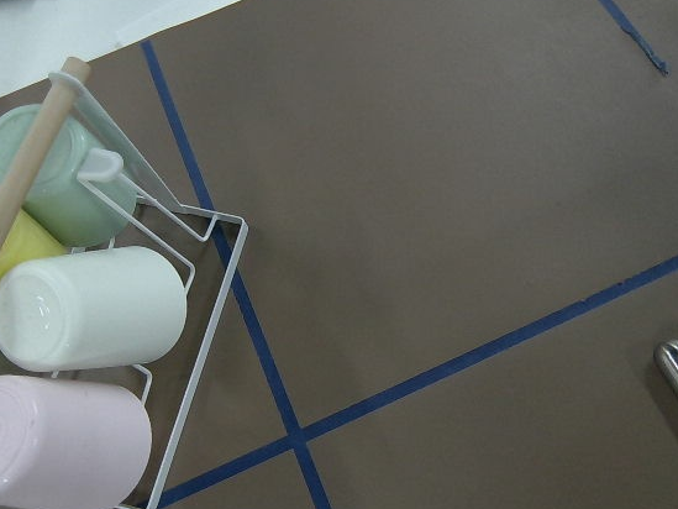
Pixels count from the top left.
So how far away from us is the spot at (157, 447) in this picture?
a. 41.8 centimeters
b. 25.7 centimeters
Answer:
a
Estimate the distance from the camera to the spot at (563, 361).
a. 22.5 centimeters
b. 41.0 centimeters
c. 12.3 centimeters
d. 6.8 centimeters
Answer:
b
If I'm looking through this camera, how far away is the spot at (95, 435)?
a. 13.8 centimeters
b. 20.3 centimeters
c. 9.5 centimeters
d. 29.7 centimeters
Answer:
d
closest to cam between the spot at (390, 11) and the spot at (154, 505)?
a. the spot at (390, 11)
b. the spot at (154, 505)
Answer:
b
